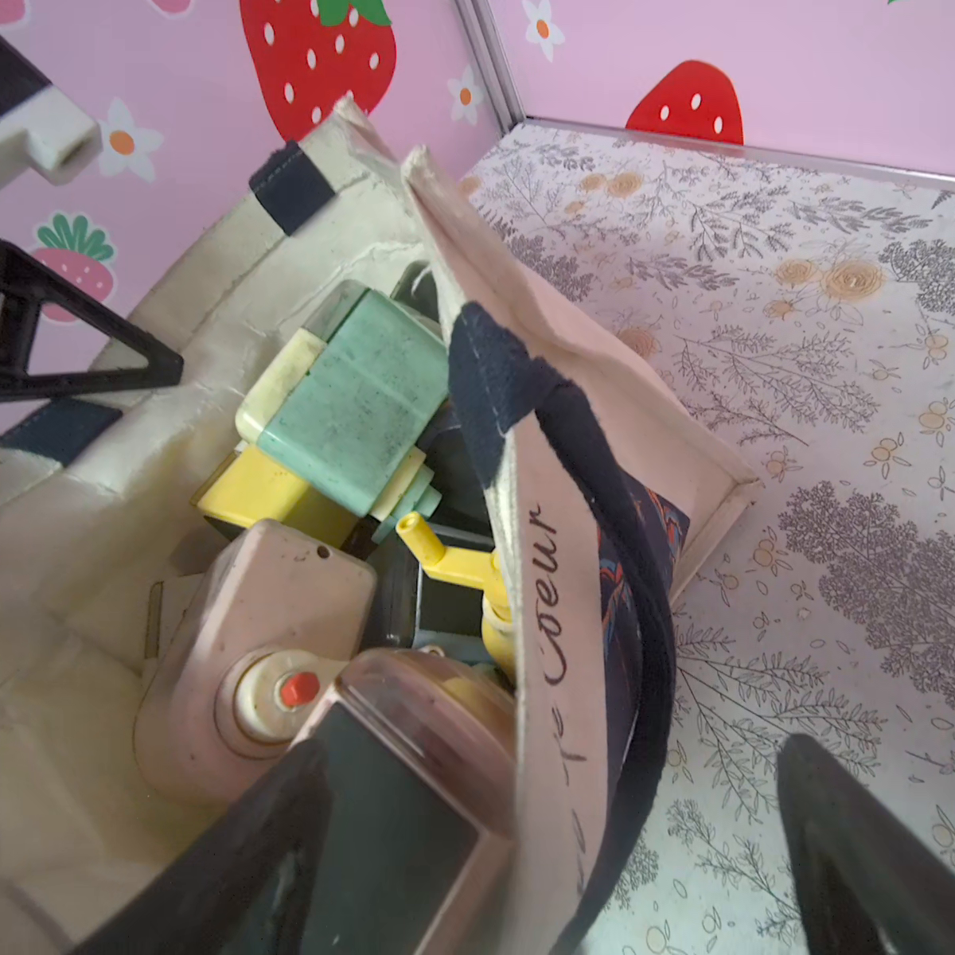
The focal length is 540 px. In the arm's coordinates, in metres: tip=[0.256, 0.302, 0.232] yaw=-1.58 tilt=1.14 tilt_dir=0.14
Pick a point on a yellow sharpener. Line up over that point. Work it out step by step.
Yellow sharpener: pixel (454, 565)
Going straight down, the gripper lands at: (687, 860)
Gap right in the picture: about -0.062 m
Gap up in the picture: about 0.082 m
Picture right, in the arm's axes = (cos(yaw), sin(yaw)) = (cos(-1.58), sin(-1.58)) = (-0.009, -1.000)
Picture up, in the arm's axes = (-sin(yaw), cos(yaw)) = (1.000, -0.009)
Move = gap right * picture right + gap up * picture up = -0.062 * (-0.009, -1.000) + 0.082 * (1.000, -0.009) = (0.083, 0.061) m
Goal = tip + move = (0.256, 0.302) + (0.083, 0.061) = (0.339, 0.363) m
Distance to move = sqrt(0.083^2 + 0.061^2) = 0.103 m
Lined up before the move (within 0.02 m)? 0.103 >= 0.02, so no
